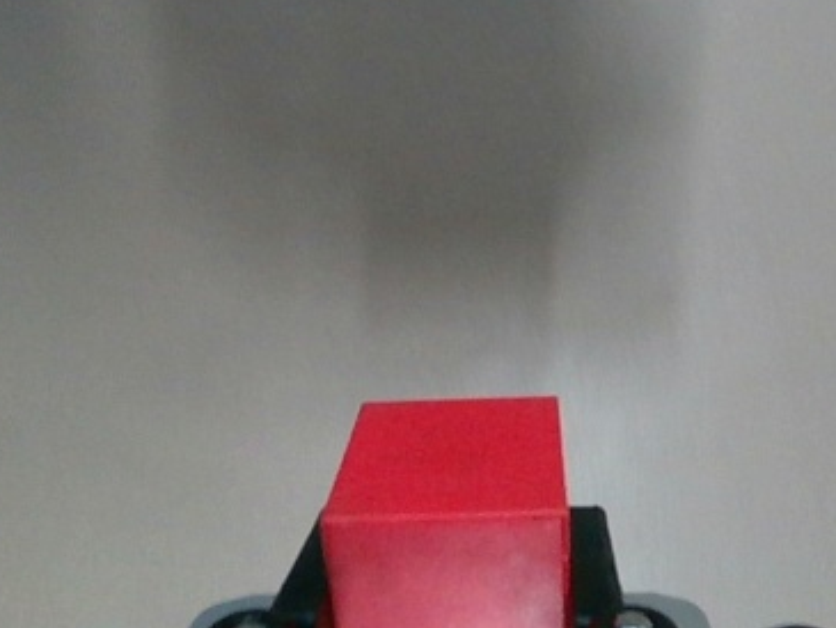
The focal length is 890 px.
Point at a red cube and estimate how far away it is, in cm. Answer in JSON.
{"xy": [454, 562], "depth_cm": 12.7}
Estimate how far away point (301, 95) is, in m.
0.239
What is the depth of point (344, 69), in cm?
23.9
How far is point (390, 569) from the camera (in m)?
0.127
